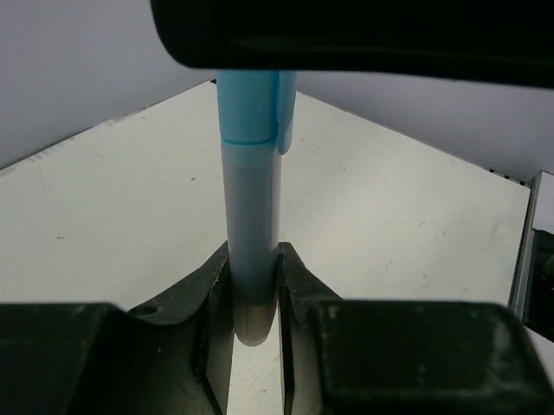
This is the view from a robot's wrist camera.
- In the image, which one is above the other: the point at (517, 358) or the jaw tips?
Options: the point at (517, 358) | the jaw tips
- the jaw tips
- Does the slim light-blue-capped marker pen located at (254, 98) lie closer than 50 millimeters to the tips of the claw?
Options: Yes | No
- No
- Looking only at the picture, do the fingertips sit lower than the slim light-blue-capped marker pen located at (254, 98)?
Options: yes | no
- yes
